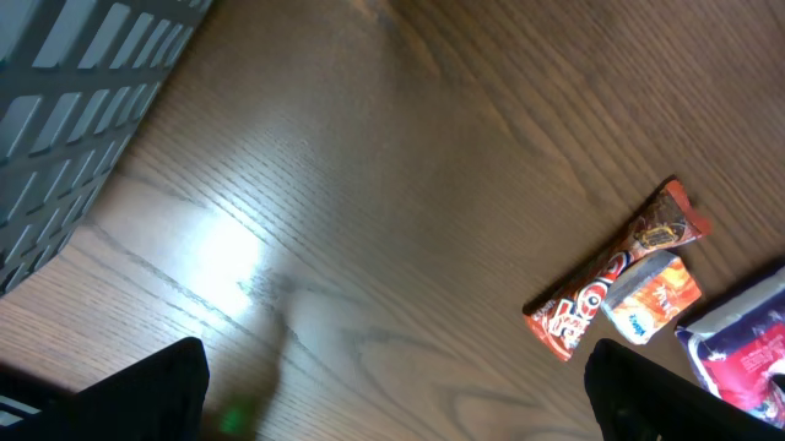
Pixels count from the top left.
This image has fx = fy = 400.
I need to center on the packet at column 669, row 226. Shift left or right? right
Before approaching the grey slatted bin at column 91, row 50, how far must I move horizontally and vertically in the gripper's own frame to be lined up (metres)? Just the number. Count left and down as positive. (0.115, -0.065)
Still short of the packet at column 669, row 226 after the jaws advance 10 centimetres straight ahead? Yes
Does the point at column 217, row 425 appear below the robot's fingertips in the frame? Yes
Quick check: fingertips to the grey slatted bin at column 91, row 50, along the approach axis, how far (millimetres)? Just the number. 92
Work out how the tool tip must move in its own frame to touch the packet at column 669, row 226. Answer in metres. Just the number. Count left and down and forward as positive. (-0.223, 0.073, 0.216)
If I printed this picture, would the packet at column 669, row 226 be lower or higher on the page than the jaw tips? Higher
